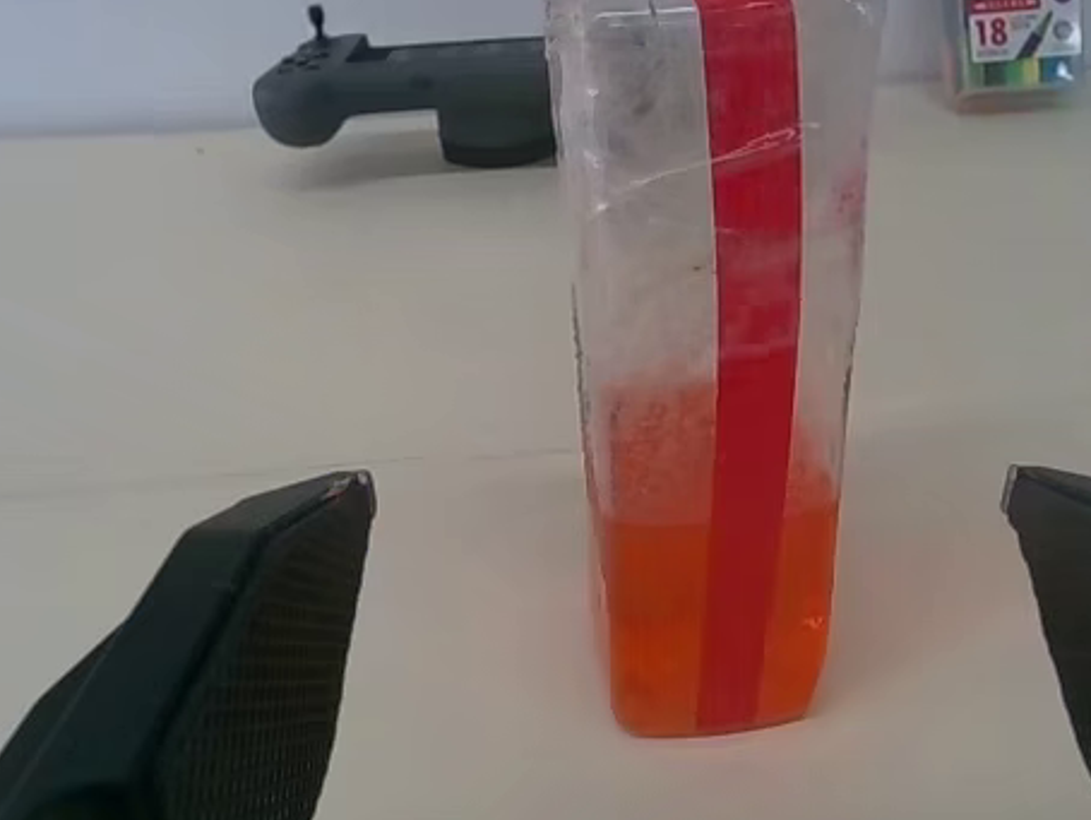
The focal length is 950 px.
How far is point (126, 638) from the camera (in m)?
0.066
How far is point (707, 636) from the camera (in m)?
0.161
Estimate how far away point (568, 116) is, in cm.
13.0
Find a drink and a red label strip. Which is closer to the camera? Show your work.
Drink: pixel (717, 621), depth: about 16.0 cm
Red label strip: pixel (743, 222), depth: about 13.0 cm
Comparison: 13.0 < 16.0
Closer to the camera: red label strip
